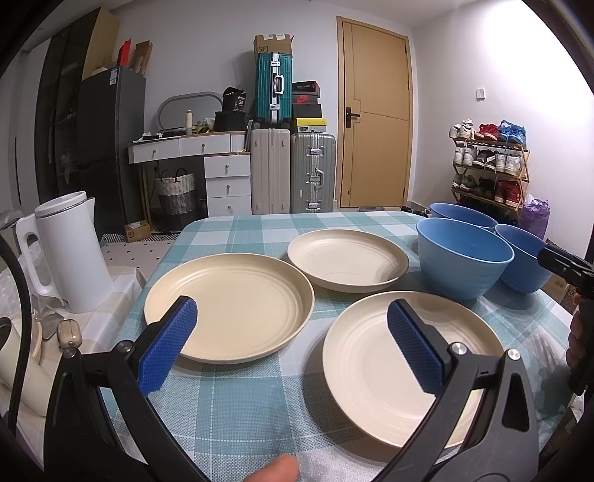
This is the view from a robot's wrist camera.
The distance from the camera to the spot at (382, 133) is 267.5 centimeters.
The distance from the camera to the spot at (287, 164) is 199.8 centimeters.
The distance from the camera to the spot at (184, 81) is 192.4 centimeters.
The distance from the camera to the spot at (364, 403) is 16.0 centimeters.
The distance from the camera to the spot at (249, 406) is 16.8 centimeters.
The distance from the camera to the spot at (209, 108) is 206.5 centimeters.
